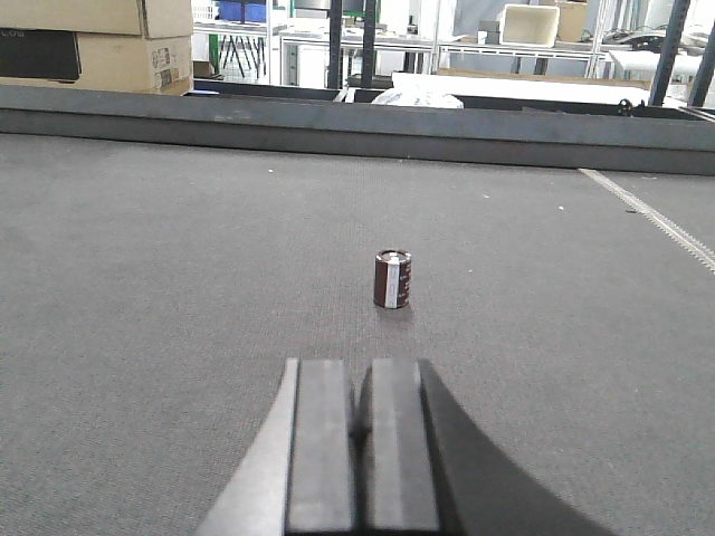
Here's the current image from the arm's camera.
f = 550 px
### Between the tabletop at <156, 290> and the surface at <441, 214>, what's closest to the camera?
the tabletop at <156, 290>

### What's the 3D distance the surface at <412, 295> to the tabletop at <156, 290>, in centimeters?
approx. 22 centimeters

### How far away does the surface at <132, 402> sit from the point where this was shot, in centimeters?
approx. 35 centimeters

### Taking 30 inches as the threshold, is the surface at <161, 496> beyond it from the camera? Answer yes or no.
no

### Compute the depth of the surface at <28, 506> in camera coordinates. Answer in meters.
approx. 0.28 meters

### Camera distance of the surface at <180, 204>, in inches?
approx. 27 inches

